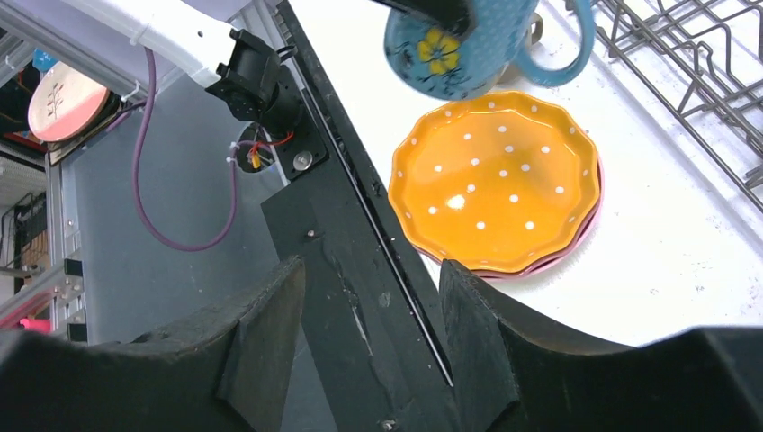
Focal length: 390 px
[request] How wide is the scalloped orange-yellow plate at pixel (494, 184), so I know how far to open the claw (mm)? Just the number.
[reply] 191
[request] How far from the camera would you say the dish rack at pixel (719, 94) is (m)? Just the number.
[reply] 0.373
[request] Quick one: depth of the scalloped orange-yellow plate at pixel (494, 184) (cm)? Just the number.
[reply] 38.4
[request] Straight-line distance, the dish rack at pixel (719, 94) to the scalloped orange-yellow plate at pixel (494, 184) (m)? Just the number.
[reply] 0.233
